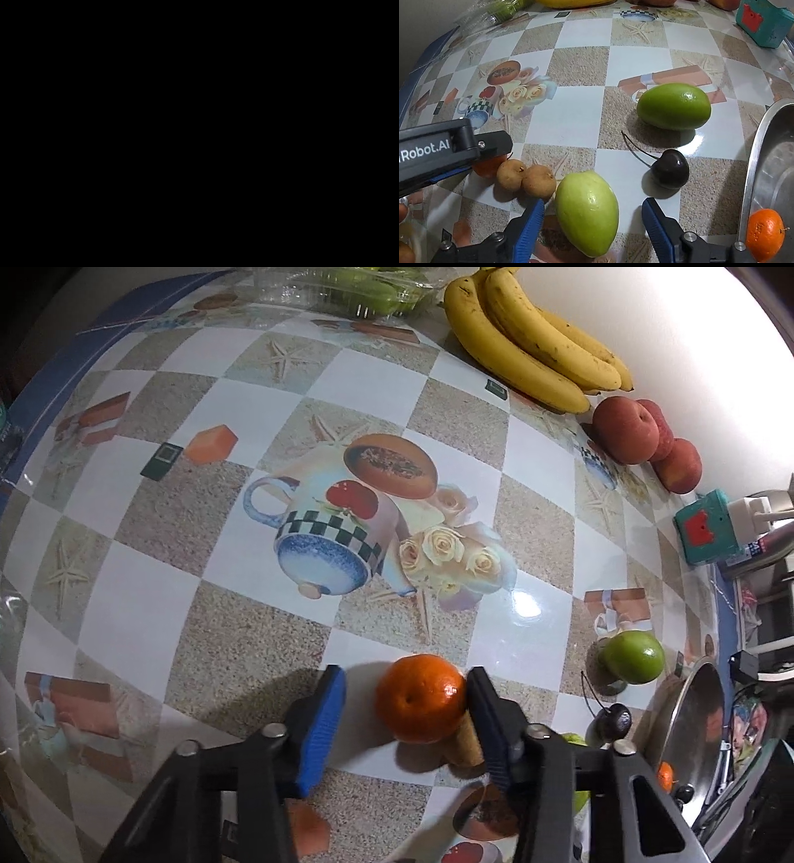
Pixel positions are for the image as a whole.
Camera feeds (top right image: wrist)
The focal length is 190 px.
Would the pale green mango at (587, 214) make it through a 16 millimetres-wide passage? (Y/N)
N
